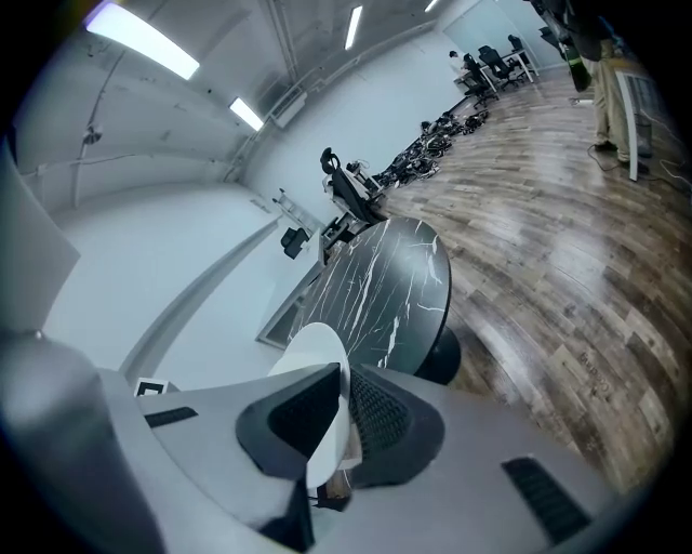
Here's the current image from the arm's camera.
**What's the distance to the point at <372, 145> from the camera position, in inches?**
Its depth is about 136 in.

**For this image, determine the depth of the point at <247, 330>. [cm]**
Roughly 134 cm.

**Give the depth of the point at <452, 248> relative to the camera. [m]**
Maybe 1.15 m.

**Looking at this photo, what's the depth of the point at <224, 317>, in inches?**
About 49 in.

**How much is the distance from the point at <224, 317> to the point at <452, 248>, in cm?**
Roughly 201 cm.

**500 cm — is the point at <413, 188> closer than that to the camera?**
Yes.

